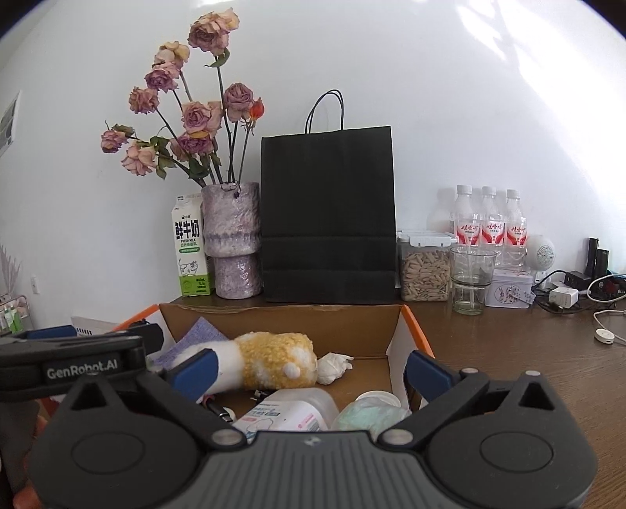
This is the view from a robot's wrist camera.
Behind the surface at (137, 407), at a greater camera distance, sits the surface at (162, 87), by 31 cm.
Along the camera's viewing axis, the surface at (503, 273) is 47 cm out.
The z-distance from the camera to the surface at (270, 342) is 26 cm.
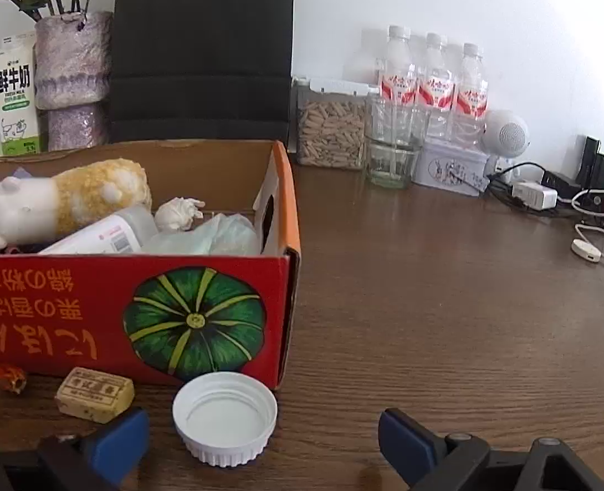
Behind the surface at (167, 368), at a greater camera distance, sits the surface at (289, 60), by 34 cm.
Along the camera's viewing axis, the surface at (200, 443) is 14 cm out.
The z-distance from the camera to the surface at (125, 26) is 49 cm.
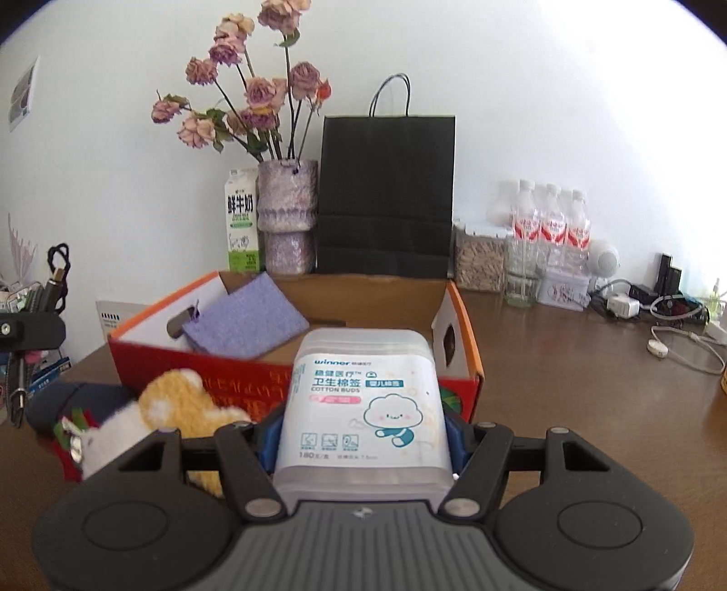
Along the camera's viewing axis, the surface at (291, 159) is 60 cm out.
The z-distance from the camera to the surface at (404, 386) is 12 cm.
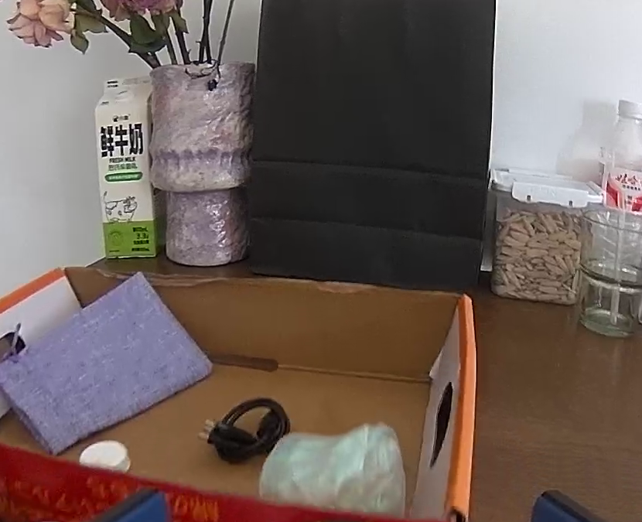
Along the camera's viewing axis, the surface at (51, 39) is 57 cm out.
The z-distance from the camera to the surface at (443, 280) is 60 cm.
